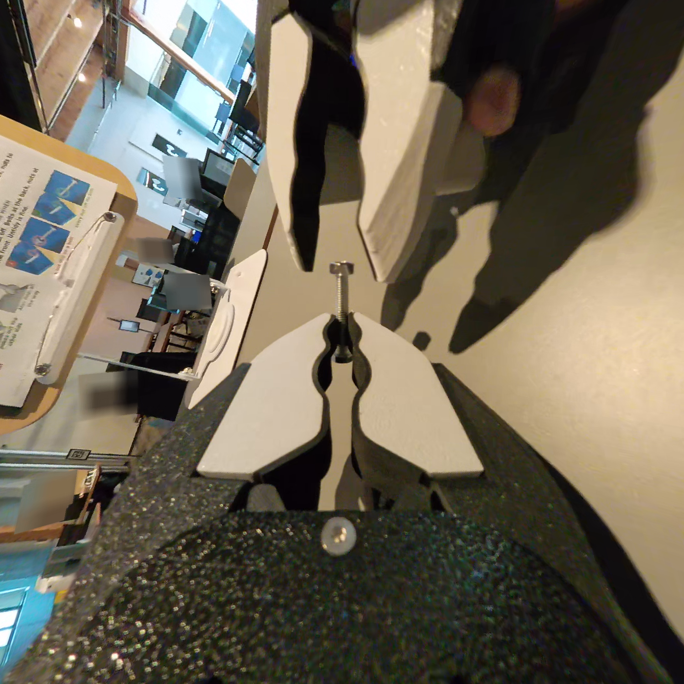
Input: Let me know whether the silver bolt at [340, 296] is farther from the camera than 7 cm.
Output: yes
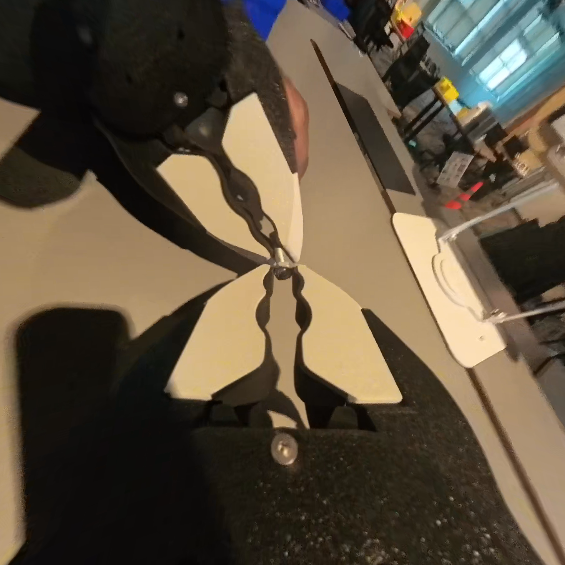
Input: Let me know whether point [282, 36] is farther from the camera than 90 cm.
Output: no
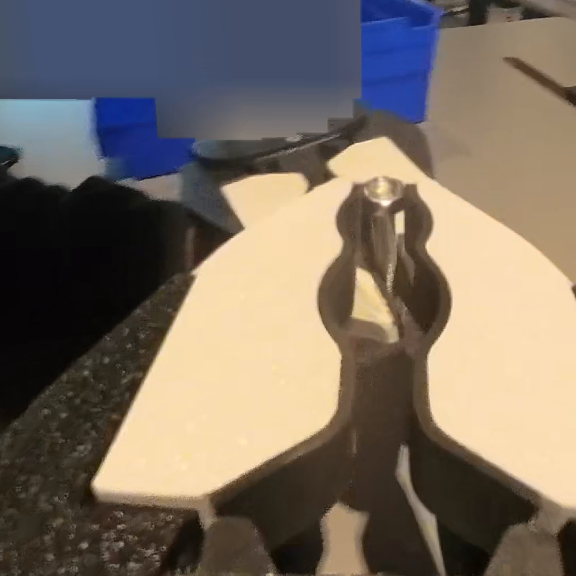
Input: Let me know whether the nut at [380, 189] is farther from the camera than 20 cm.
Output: no
